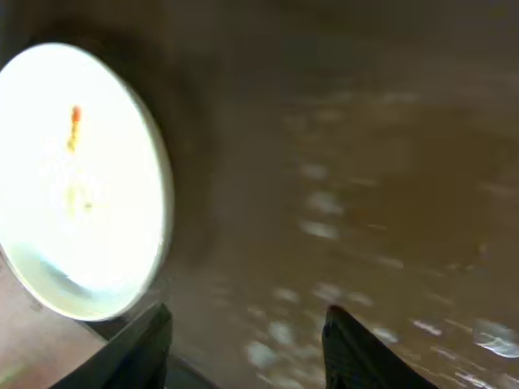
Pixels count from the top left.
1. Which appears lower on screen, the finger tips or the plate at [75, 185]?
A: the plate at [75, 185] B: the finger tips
B
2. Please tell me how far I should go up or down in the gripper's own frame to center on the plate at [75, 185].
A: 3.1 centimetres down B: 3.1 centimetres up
A
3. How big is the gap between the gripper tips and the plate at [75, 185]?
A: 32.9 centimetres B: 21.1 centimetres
B
